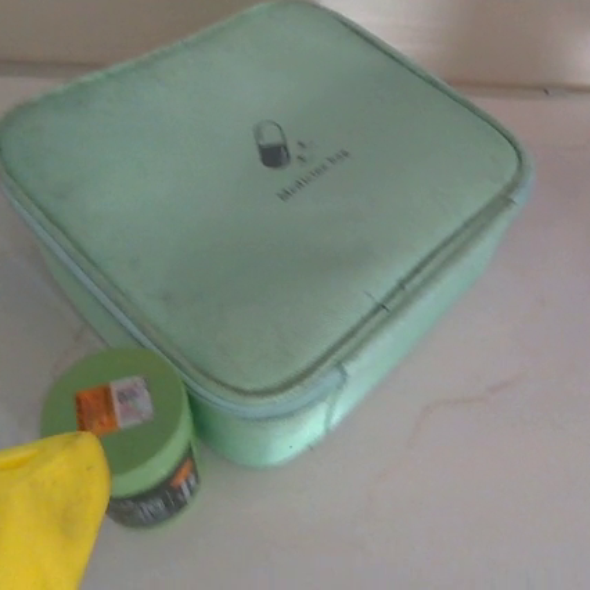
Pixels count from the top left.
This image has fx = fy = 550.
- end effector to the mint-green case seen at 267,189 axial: 0.203 meters
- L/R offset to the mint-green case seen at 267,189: left: 0.054 meters
